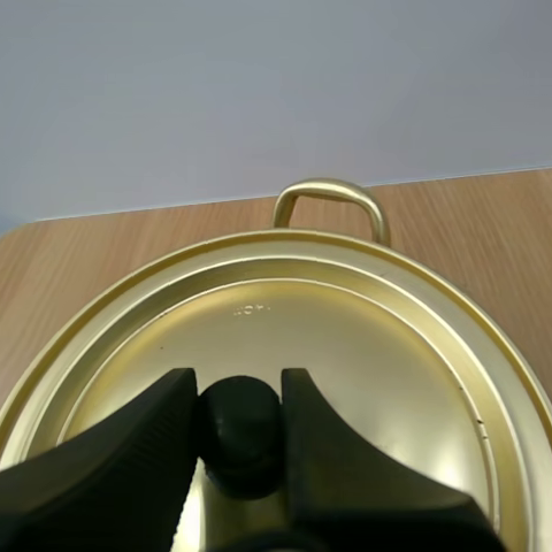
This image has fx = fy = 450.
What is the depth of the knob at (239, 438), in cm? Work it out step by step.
Real span ≈ 3.0 cm
Opposite edges: (239, 376), (239, 499)
Span in the image = 499 - 376 = 123 px
Distance = focal length × real span / span in the image = 450 × 3.0 / 123 = 11.0 cm
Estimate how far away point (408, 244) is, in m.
0.28
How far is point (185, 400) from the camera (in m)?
0.11
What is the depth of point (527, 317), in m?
0.23
